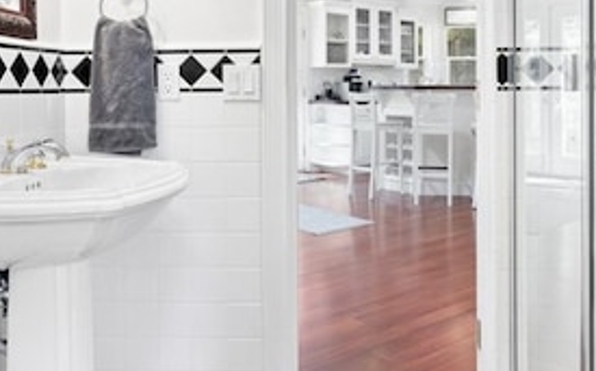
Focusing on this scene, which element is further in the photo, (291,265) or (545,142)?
(291,265)

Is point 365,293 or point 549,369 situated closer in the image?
point 549,369

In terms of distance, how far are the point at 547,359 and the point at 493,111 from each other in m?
0.72

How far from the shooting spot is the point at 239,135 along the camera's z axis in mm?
1794

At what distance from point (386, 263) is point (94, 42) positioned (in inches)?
88.1

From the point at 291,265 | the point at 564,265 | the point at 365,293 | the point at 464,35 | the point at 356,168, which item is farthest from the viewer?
the point at 464,35

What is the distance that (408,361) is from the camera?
2.28 meters

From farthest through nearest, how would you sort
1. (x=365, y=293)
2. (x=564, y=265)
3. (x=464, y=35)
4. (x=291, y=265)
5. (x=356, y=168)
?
(x=464, y=35) → (x=356, y=168) → (x=365, y=293) → (x=291, y=265) → (x=564, y=265)

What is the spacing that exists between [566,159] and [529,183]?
237mm

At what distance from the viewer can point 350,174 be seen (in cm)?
649

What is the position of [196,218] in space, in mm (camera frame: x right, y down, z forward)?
(-307, 88, 1847)

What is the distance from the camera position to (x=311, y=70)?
7.17 m

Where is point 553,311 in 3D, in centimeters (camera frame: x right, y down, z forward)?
(70, 34, 157)

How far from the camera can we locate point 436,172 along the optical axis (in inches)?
218

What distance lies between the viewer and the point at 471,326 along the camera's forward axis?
2550 millimetres

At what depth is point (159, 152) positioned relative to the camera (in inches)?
72.4

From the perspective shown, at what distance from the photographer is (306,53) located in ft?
22.7

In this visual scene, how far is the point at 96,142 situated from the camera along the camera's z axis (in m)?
1.77

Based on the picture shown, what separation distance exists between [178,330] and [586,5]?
1.50 metres

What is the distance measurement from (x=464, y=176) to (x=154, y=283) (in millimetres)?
4252

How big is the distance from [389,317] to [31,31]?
187cm

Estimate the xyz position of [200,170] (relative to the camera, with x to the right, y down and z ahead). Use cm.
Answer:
(-30, -6, 183)

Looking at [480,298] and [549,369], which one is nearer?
[549,369]
